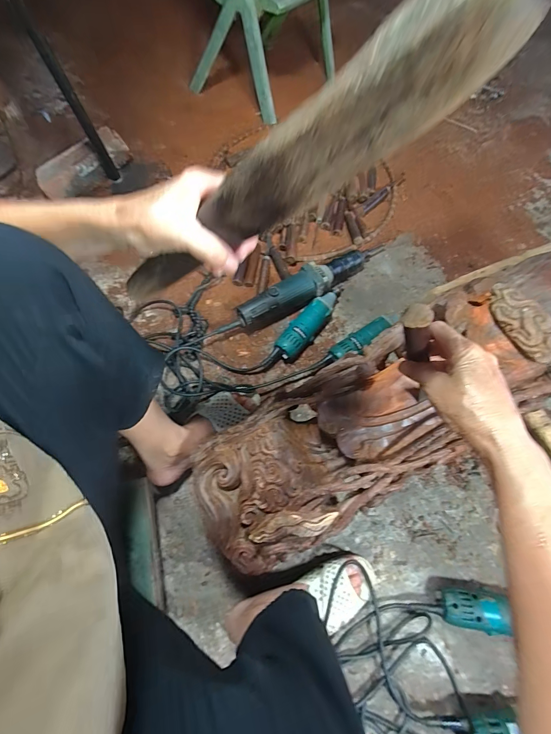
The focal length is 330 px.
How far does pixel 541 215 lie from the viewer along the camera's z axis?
864 mm

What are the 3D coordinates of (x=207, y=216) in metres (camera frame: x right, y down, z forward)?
(-0.056, -0.124, 0.268)

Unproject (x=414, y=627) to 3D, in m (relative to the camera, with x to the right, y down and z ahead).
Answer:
(0.223, 0.420, 0.524)

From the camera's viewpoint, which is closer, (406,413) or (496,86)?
(406,413)

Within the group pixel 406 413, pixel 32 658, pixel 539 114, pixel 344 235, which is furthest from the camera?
pixel 539 114

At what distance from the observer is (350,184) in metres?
0.854

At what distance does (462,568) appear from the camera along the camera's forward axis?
55.2cm

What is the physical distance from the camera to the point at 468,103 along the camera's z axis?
1.072 meters

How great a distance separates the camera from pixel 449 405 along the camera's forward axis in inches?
10.73

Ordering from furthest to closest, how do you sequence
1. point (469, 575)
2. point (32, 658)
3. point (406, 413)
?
point (469, 575), point (406, 413), point (32, 658)

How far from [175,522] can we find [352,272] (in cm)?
64.9

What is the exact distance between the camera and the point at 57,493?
0.835ft

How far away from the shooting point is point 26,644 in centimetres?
16.9

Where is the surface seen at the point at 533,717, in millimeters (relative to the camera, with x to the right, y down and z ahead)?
(123, 168, 156)

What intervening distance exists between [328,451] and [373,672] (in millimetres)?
363

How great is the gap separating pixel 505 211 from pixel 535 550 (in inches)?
38.48

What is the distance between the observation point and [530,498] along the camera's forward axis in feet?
0.676

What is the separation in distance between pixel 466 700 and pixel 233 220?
0.728 m

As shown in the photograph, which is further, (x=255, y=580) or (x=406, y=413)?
(x=255, y=580)

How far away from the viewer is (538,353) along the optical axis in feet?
1.270

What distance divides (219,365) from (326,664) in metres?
0.523

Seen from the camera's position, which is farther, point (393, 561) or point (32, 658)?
point (393, 561)

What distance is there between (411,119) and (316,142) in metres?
0.051
